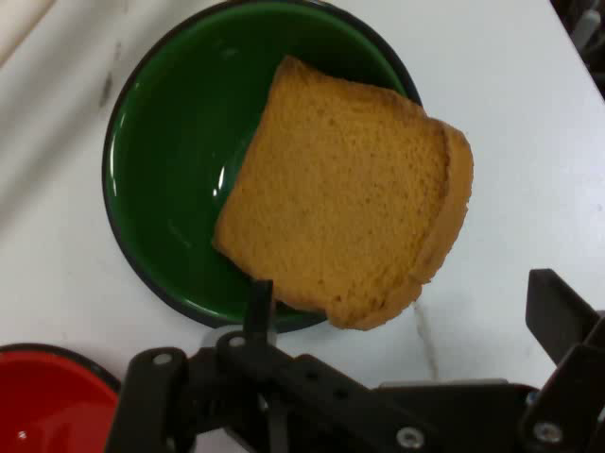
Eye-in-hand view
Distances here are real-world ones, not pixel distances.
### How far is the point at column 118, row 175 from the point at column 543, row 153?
The distance is about 22.1 centimeters.

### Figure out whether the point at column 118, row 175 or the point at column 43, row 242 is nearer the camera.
The point at column 118, row 175 is in front.

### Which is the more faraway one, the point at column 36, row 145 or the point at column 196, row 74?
The point at column 36, row 145 is further away.

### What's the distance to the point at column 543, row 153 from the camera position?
Around 30.7 centimeters.

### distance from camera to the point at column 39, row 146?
It's about 34.7 centimeters away.

